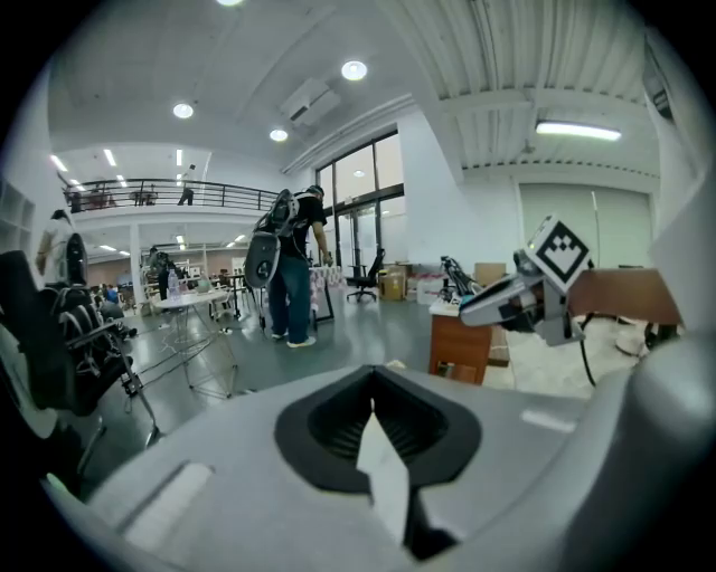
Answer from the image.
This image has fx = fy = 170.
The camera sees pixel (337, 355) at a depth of 4.9 ft.
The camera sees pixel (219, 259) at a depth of 19.7 ft.
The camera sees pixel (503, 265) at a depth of 9.1 ft.
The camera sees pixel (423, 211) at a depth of 11.8 ft.
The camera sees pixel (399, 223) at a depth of 13.9 ft.
